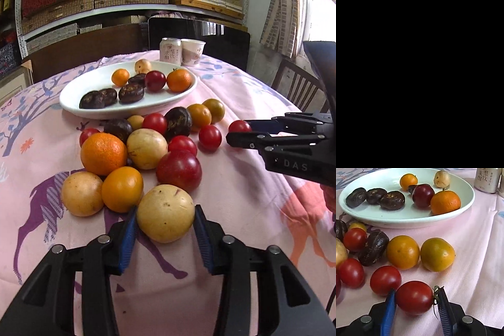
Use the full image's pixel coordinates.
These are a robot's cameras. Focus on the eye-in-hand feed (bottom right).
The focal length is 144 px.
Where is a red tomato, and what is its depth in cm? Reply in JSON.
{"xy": [414, 297], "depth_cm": 11.0}
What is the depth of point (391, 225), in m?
0.175
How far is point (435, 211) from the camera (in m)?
0.206
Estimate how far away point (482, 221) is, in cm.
22.9
